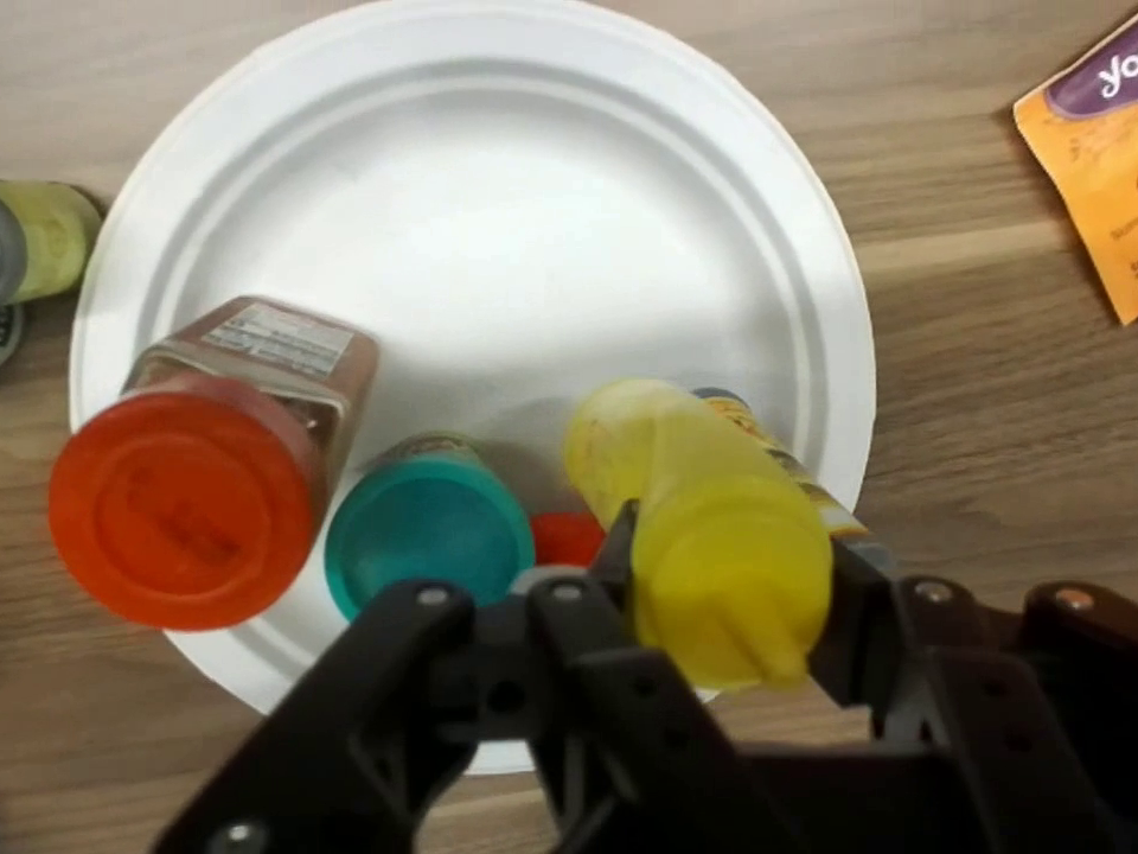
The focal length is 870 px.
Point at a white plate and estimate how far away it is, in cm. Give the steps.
Location: (478, 173)
Edges: (129, 179), (867, 313)
Span in pixels = sqrt((867 - 129)**2 + (313 - 179)**2) = 750 px
Real span ~ 19.4 cm
Distance = focal length * real span / span in pixels = 870 * 19.4 / 750 = 22.5 cm
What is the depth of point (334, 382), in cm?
18.2
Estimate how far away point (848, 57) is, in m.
0.236
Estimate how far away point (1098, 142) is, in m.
0.241
